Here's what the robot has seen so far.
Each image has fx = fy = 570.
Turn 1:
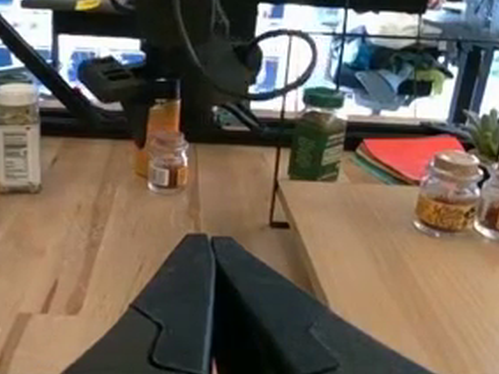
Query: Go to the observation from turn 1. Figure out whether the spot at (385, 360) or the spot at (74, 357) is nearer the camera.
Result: the spot at (385, 360)
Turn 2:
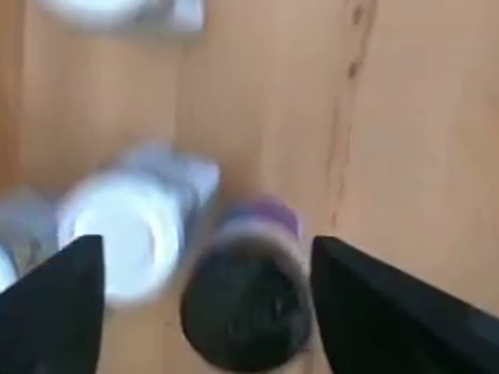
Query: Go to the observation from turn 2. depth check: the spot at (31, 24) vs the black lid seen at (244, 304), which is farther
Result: the spot at (31, 24)
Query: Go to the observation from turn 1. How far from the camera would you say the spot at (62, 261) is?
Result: 452 mm
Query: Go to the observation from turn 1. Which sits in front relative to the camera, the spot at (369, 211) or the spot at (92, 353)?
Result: the spot at (92, 353)
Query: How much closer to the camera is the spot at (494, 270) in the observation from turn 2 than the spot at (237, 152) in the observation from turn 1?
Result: 442 mm
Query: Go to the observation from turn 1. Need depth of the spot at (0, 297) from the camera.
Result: 397 mm
